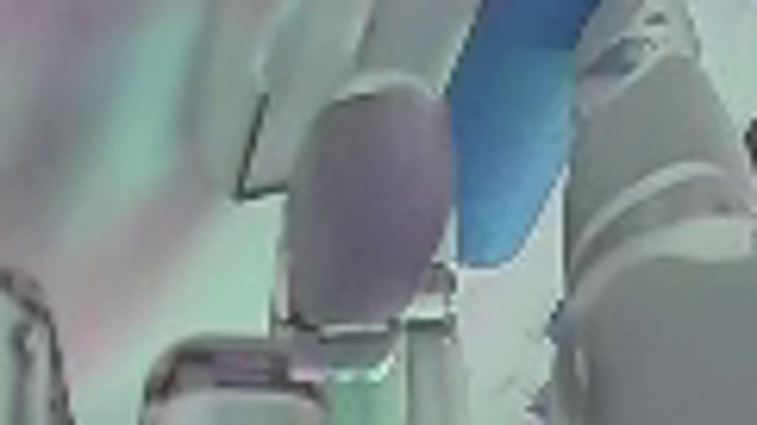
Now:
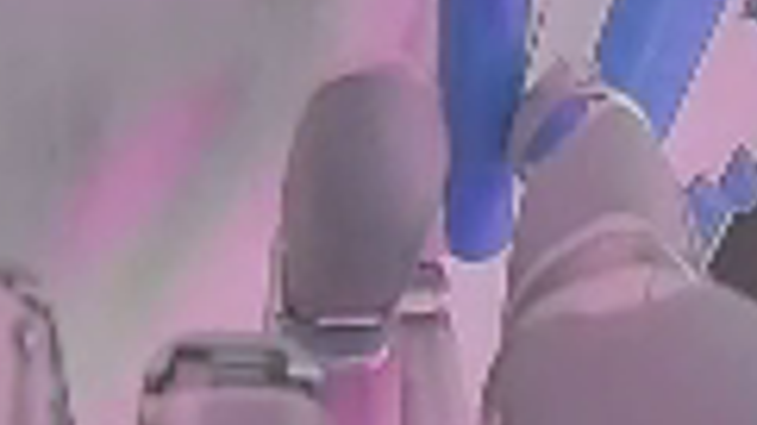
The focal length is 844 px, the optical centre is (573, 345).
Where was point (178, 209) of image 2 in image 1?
out of view
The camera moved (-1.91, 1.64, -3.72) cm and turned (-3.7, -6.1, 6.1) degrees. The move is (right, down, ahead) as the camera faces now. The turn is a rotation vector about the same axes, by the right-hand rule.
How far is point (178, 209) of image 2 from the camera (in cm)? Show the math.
Same point in image 1: out of view, so can't triangulate
Depth by eye: about 13.2 cm
